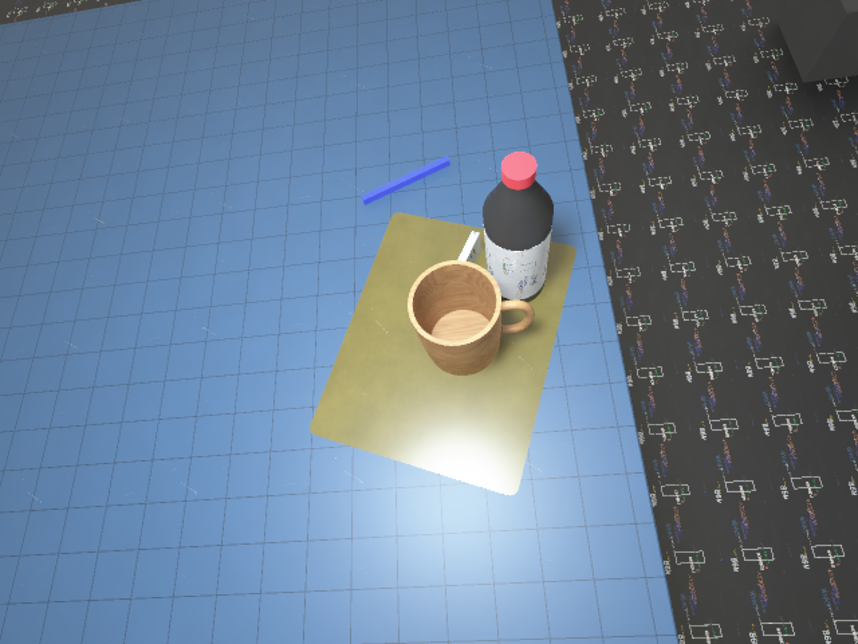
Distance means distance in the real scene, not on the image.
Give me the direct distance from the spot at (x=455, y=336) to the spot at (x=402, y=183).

0.23 m.

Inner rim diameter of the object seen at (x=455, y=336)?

0.08 m.

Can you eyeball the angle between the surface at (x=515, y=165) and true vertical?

90 degrees.

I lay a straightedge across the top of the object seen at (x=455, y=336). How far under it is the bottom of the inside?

0.11 m.

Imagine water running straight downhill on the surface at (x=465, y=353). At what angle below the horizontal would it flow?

89 degrees.

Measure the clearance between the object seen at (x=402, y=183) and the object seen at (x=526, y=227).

0.16 m.

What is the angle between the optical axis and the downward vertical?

24 degrees.

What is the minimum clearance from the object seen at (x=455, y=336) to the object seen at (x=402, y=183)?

0.19 m.

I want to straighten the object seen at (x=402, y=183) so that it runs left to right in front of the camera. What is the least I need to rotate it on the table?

25 degrees.

